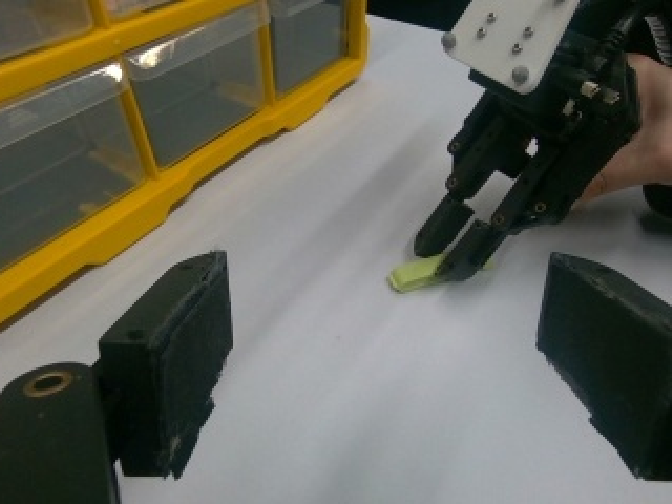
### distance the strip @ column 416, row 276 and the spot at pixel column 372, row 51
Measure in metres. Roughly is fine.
0.34

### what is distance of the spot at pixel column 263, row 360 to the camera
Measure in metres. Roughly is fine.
0.24

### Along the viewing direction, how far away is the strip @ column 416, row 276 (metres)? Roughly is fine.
0.27

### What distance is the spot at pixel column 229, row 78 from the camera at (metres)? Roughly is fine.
0.33

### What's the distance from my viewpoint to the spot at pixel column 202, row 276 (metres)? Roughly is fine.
0.09

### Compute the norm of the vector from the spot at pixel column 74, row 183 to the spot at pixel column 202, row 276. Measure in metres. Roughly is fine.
0.22

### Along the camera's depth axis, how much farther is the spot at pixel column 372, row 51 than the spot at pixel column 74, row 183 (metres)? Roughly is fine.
0.25

